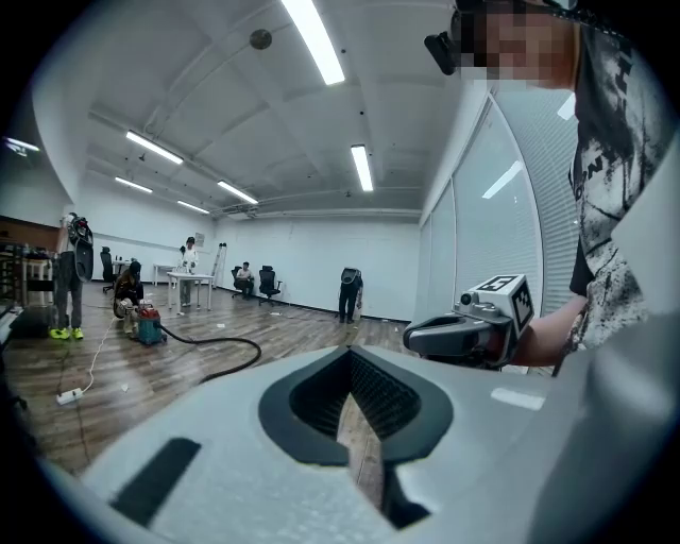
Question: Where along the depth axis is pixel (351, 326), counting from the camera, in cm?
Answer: roughly 328.8 centimeters

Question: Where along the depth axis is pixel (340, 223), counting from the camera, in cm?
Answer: roughly 453.4 centimeters

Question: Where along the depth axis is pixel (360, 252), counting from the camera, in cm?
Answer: roughly 430.3 centimeters

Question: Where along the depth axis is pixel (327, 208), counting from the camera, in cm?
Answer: roughly 435.4 centimeters

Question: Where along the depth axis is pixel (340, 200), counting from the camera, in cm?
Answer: roughly 434.5 centimeters

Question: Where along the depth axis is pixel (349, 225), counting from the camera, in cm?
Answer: roughly 446.1 centimeters

